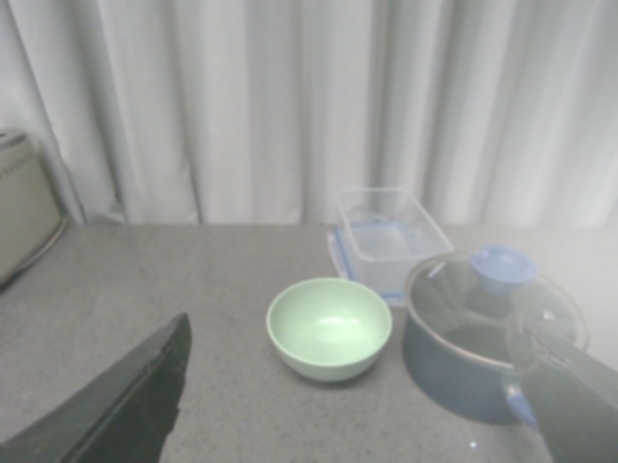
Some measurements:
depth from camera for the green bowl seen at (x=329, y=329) 46.5 centimetres.
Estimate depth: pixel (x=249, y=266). 59.9 centimetres.
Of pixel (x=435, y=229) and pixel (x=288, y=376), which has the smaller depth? Pixel (x=288, y=376).
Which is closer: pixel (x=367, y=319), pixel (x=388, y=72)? Pixel (x=367, y=319).
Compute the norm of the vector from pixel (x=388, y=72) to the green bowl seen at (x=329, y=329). 41.8 centimetres.
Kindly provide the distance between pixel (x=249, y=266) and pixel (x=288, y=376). 22.2 centimetres.
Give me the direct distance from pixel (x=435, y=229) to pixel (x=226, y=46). 40.4 centimetres.
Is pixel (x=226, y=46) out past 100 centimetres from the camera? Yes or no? No.
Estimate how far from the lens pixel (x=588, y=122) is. 63.2 centimetres.
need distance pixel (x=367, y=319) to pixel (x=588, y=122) 52.1 centimetres.
